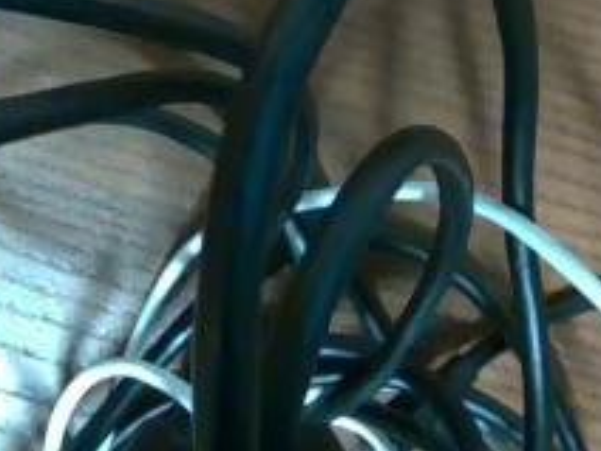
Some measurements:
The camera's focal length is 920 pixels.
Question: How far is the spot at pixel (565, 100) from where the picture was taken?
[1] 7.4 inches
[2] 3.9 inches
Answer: 1

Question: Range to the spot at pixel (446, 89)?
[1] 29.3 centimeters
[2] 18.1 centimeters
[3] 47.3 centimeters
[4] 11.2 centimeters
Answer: 2

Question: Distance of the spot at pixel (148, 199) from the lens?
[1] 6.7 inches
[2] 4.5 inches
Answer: 1

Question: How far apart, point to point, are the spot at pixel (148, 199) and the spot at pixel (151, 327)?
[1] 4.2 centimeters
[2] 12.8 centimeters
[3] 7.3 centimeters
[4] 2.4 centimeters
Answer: 4

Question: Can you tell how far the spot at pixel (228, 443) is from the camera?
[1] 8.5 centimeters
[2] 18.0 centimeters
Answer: 1

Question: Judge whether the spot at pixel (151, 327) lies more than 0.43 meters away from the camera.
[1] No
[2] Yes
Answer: 1

